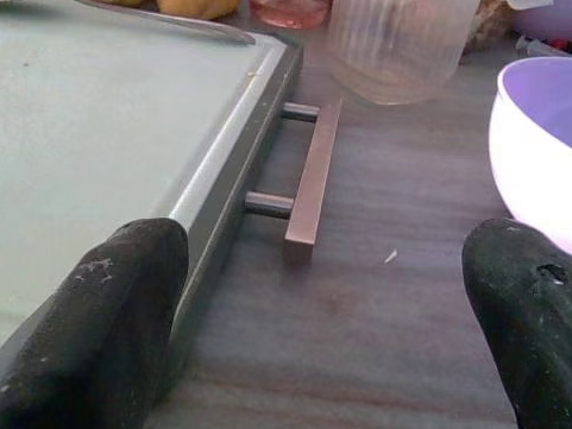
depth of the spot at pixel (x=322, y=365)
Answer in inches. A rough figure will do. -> 6 inches
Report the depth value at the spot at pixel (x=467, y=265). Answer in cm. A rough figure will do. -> 9 centimeters
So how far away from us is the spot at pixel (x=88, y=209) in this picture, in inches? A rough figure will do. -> 6 inches
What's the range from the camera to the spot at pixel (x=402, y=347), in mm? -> 156 millimeters
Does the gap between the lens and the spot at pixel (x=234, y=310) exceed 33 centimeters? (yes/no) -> no
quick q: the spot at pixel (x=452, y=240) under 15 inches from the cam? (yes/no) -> yes
